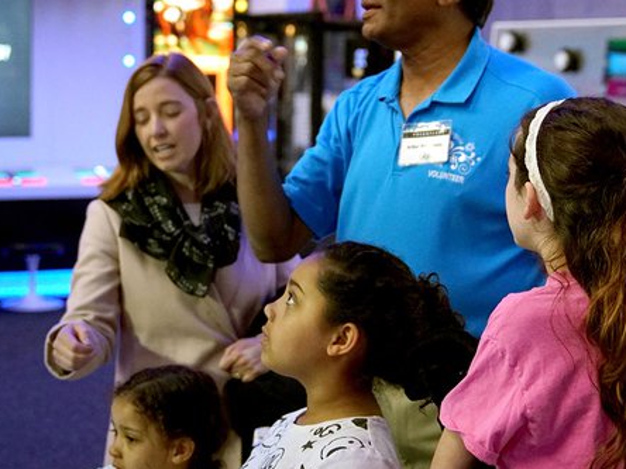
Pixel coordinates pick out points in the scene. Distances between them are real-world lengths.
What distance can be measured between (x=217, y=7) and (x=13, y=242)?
9474mm

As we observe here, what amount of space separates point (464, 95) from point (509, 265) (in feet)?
0.95

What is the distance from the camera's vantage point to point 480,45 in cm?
247

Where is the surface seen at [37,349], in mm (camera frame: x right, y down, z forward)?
(-1444, 606, 7822)

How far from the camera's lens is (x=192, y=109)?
2739 mm

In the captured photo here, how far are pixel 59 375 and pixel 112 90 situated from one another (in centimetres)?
826

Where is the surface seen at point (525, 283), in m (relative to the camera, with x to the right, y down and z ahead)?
(0.34, 0.08, 2.38)

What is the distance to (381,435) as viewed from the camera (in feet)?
6.06

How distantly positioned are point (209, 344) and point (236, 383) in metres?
0.32

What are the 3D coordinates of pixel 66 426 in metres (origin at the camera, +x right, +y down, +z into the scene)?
(-1.00, 0.78, 6.07)

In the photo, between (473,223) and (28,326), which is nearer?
(473,223)

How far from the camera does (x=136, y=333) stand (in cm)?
283

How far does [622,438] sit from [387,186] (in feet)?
2.84

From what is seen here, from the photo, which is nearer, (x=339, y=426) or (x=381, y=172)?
(x=339, y=426)

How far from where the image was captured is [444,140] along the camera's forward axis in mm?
2382

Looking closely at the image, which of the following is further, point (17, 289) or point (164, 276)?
point (17, 289)

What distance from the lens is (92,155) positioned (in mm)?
10638

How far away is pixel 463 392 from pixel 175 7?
17.0 metres

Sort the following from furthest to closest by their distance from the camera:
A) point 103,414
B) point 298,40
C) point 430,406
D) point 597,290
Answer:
point 298,40
point 103,414
point 430,406
point 597,290

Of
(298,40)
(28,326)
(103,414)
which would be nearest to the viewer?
(103,414)

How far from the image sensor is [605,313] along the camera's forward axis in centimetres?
165

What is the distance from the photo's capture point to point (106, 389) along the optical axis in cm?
685

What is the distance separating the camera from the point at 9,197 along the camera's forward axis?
959 cm
